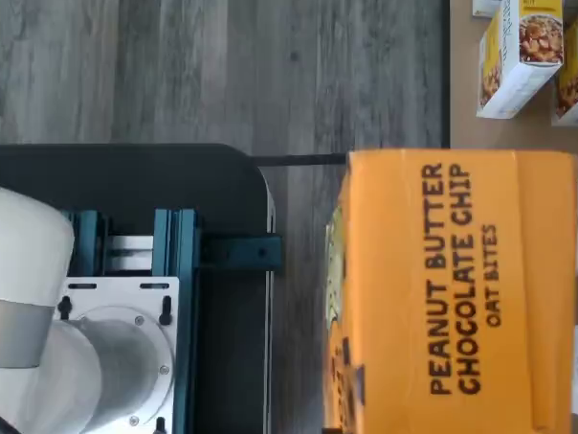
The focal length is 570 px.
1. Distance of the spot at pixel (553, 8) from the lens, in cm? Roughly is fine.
approximately 76 cm
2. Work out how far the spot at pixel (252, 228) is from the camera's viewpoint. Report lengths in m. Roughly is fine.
approximately 0.67 m
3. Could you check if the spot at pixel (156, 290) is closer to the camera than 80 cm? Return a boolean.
true
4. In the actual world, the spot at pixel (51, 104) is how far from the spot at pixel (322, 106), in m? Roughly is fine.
approximately 0.50 m
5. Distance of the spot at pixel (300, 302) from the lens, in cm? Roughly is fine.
approximately 98 cm
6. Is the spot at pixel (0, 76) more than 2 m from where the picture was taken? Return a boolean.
false
